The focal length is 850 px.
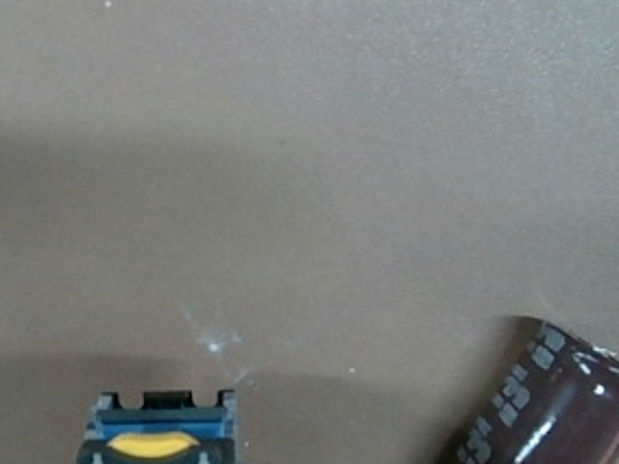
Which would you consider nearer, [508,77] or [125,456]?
[125,456]

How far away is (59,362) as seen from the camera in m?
0.21

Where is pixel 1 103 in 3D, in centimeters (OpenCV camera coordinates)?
(-7.6, -3.2, 20.0)

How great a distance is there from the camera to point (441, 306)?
222 millimetres

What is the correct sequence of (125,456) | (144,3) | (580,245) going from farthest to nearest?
(580,245), (144,3), (125,456)

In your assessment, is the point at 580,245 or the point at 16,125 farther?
the point at 580,245

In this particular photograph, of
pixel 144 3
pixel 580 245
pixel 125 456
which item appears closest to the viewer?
pixel 125 456

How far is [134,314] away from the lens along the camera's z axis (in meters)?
0.21

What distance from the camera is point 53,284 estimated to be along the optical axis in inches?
8.24

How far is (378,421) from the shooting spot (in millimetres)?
225

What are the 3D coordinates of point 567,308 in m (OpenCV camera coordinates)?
(0.065, 0.019, 0.226)

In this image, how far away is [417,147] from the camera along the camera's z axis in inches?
8.42

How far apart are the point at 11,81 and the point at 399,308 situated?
0.11 metres

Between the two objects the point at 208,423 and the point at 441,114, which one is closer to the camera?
the point at 208,423

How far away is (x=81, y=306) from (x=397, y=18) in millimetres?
106

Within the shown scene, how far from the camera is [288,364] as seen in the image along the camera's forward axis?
22.0cm

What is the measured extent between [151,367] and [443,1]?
117 mm

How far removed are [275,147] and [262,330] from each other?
4.7 centimetres

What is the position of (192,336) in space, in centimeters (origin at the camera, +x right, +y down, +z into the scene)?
(-3.0, 2.7, 21.6)

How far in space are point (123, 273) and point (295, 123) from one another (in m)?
0.06

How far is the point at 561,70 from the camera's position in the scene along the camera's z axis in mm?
215

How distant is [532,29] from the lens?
21.2 cm
